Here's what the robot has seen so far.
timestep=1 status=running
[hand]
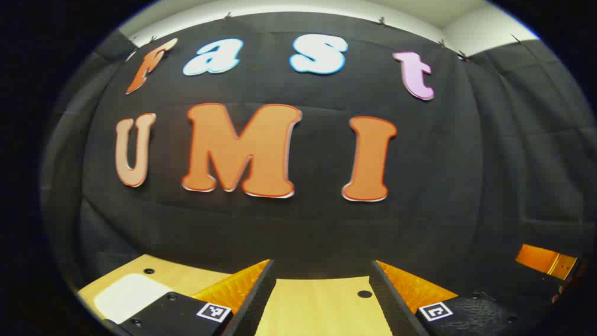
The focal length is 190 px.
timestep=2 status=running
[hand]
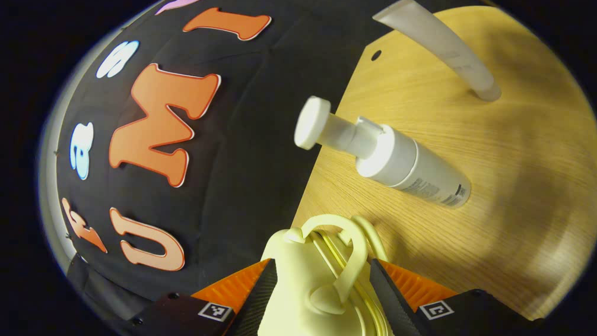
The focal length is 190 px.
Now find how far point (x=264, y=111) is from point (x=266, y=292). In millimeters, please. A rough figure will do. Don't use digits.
Five hundred seventeen millimetres
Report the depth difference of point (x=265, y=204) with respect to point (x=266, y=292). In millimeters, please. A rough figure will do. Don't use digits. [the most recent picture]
Five hundred twenty-six millimetres
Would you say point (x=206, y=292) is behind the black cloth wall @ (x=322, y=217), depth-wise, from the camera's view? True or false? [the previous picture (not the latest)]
False
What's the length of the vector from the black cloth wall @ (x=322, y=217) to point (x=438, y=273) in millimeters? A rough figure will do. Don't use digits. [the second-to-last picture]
Four hundred sixty-five millimetres
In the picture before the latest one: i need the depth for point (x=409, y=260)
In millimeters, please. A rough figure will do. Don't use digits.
Four hundred forty millimetres
